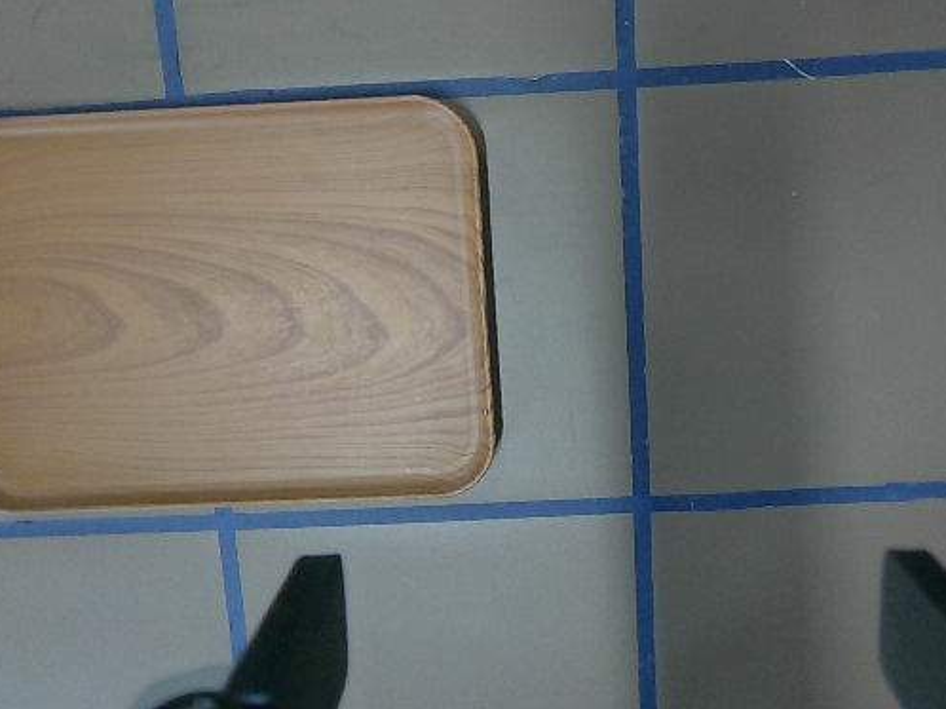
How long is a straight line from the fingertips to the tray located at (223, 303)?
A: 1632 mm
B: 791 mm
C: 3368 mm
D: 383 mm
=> D
